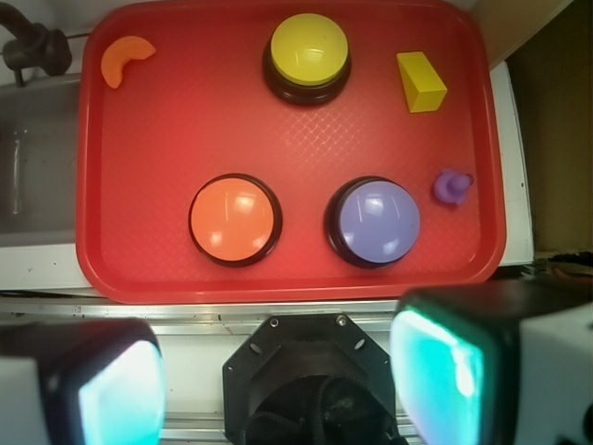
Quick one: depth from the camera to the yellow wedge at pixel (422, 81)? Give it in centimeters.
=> Approximately 30.0 cm.
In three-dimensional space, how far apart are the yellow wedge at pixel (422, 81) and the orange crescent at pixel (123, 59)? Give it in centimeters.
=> Approximately 30.3 cm.
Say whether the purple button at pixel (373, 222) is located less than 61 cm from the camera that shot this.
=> Yes.
